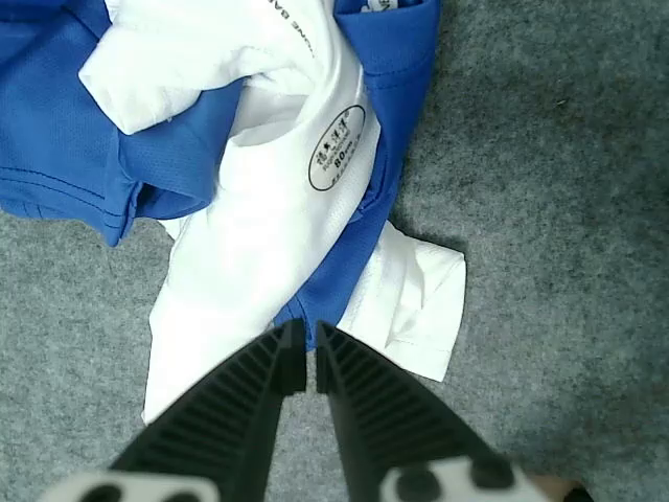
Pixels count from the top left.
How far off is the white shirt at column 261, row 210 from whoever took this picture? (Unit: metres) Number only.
0.168
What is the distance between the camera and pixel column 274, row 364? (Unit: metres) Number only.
0.108
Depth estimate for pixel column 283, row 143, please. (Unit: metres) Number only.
0.154
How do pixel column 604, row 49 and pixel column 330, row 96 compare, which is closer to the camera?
pixel column 330, row 96
